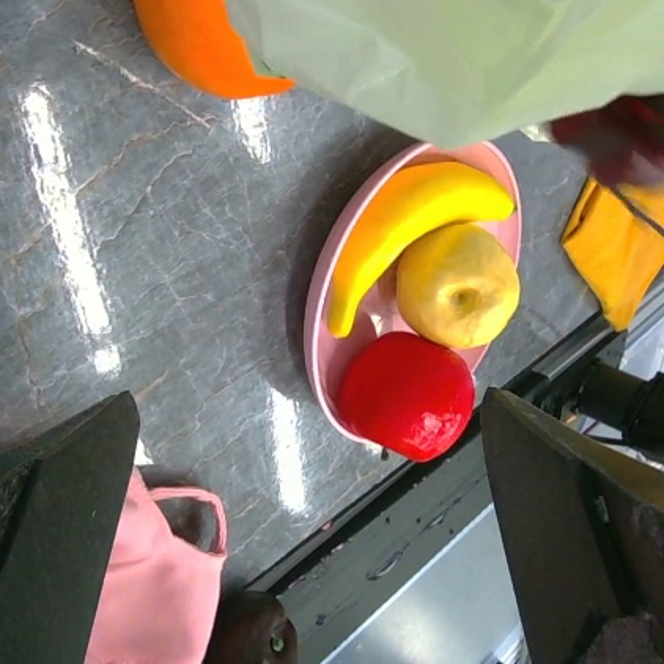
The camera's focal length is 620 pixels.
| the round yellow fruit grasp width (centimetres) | 7 |
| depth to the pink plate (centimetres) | 36 |
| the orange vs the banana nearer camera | orange |
